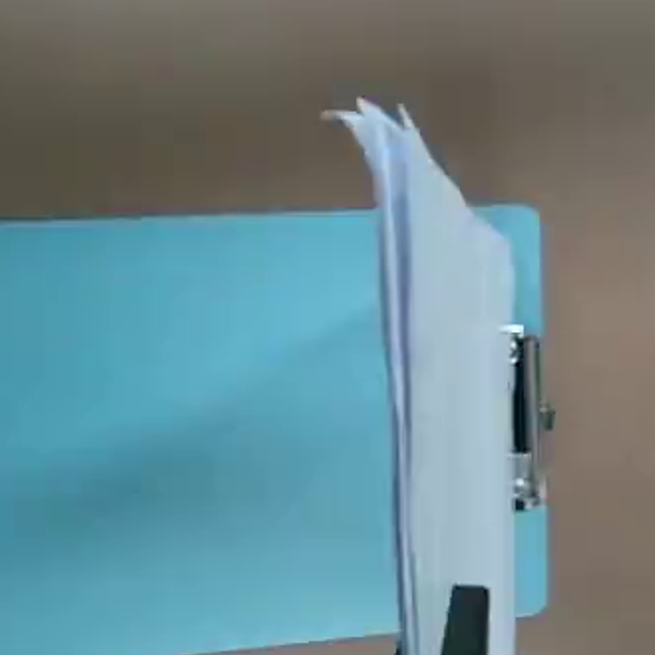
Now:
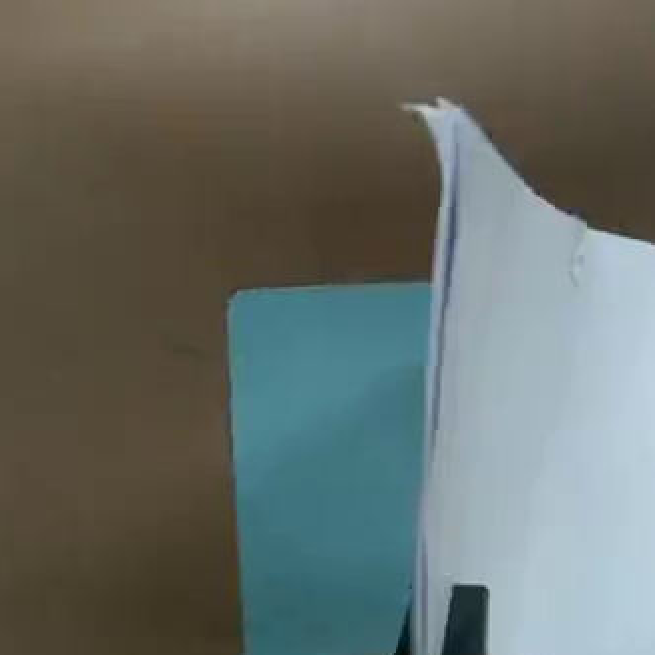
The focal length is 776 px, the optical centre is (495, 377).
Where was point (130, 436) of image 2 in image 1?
out of view
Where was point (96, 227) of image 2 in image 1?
out of view
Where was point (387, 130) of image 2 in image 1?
[13, 78]
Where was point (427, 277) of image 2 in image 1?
[65, 216]
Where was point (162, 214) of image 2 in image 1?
out of view
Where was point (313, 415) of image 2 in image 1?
out of view
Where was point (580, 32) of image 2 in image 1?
out of view
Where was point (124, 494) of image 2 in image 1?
out of view
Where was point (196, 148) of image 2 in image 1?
out of view
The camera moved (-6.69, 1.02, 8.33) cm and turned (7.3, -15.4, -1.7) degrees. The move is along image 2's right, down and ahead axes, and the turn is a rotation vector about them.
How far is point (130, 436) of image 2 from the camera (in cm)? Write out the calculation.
In image 1: out of view, so can't triangulate
Estimated depth ≈ 33.0 cm
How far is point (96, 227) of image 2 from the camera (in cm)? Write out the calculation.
In image 1: out of view, so can't triangulate
Estimated depth ≈ 32.7 cm
